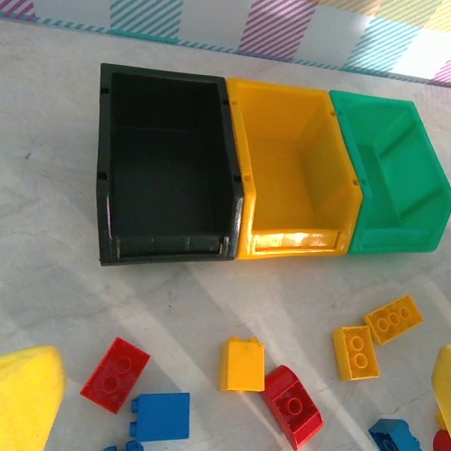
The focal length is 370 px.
<question>tool tip to the blue lego at (x=163, y=412), in tool frame</question>
<answer>6.1 centimeters to the left, 17.3 centimeters down and 11.7 centimeters forward in the hand's frame.</answer>
<question>tool tip to the red lego at (x=116, y=375), in tool frame</question>
<answer>10.1 centimeters to the left, 15.6 centimeters down and 13.7 centimeters forward in the hand's frame.</answer>
<question>How far forward along the gripper's pointing direction does the yellow bin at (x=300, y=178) sit relative to the gripper's fingertips?</question>
<answer>35.9 centimeters from the fingertips.</answer>
<question>What forward distance along the gripper's axis separates the fingertips from the yellow lego at (x=399, y=315)?</question>
<answer>About 23.6 centimeters, forward only.</answer>
